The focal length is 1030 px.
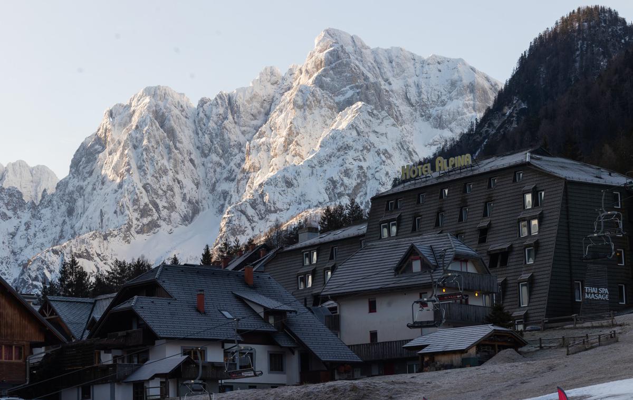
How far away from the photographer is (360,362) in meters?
76.6

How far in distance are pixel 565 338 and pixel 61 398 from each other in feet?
111

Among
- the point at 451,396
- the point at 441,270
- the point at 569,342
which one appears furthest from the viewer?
the point at 441,270

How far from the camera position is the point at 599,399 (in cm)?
3459

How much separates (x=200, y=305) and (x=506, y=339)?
22513 mm

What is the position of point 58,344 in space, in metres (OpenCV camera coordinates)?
(-17.25, 9.64, 68.69)

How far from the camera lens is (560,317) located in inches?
3137

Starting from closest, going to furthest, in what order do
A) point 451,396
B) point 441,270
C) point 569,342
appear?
point 451,396 < point 569,342 < point 441,270

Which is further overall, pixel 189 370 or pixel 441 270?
pixel 441 270

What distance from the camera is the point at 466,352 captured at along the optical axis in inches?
2443

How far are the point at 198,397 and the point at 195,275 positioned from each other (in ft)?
71.8

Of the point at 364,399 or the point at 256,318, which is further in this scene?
the point at 256,318

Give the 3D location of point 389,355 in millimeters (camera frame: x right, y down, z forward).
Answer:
(5588, 11923, 78625)

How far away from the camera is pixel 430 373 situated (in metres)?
57.3

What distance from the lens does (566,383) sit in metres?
41.9

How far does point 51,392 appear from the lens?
69.9 metres

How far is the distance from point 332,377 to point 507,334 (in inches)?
599

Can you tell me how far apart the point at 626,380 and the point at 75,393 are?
4259 centimetres

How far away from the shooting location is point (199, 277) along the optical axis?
3140 inches

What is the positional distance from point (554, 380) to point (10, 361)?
35150 mm

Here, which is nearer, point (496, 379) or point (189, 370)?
point (496, 379)

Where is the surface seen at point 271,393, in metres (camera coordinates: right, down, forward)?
(-2.33, 10.12, 53.66)

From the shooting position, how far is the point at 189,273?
79.6 metres
